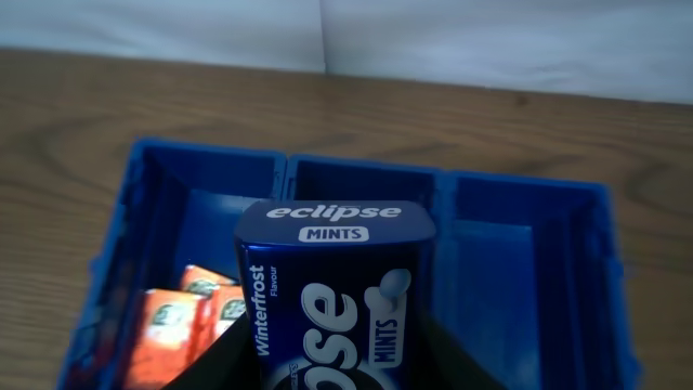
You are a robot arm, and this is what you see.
> What's nearer the camera in this picture, point x=203, y=142 or the rectangular blue mint tin at x=336, y=294?
rectangular blue mint tin at x=336, y=294
> how about the blue three-compartment plastic tray at x=287, y=173, is it farther than 20 cm from the camera
Yes.
> What distance separates point x=593, y=211 from the camera in cm? Digits only.
22.9
